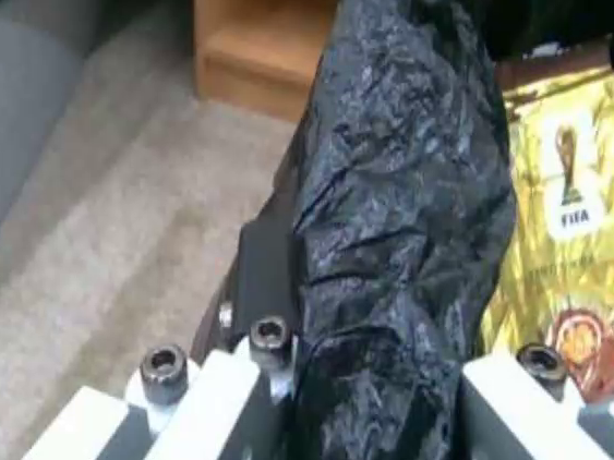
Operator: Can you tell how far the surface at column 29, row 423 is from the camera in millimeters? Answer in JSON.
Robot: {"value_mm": 450}
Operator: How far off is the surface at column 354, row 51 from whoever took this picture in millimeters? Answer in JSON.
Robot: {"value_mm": 122}
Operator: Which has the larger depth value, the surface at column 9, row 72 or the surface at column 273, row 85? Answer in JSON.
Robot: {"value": "surface at column 273, row 85"}
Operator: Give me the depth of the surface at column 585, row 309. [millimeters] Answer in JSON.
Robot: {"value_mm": 173}
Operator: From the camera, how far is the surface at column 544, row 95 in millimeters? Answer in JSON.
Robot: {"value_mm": 174}
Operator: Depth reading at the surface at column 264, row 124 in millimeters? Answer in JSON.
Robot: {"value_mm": 781}
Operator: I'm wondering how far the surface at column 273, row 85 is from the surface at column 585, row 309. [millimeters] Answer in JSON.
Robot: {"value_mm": 650}
